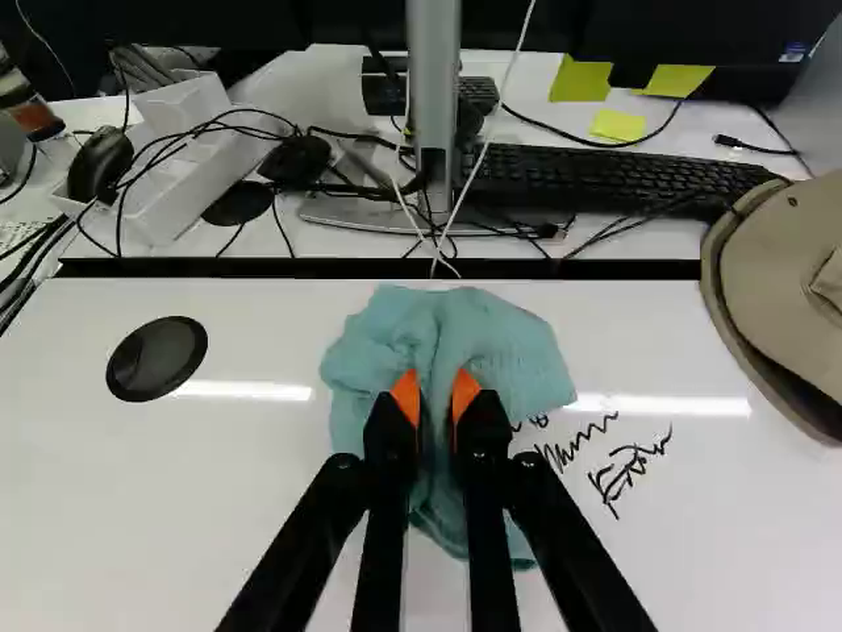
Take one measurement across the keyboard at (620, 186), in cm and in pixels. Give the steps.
Actual span: about 32.5 cm
Endpoints: (475, 178), (743, 194)
Apparent span = sqrt((743 - 475)^2 + (194 - 178)^2) = 268 px
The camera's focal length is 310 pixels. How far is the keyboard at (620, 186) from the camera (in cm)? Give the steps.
Depth = focal length * actual span / apparent span = 310 * 32.5 / 268 = 37.6 cm
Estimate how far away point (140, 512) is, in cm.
22.8
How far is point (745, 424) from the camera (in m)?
0.26
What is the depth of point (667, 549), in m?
0.22
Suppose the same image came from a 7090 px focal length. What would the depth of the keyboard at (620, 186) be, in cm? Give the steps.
Depth = focal length * actual span / apparent span = 7090 * 32.5 / 268 = 859.8 cm
